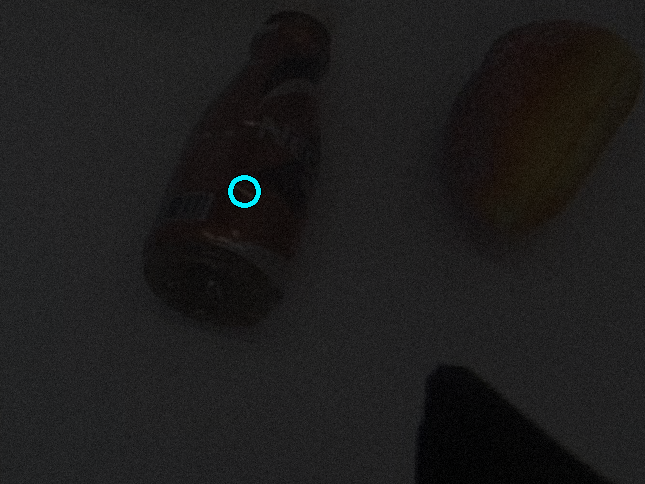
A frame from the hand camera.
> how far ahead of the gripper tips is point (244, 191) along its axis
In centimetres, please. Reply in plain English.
22.7 cm forward.
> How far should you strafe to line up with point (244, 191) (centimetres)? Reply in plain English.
Roughly 1.8 cm right for point (244, 191).
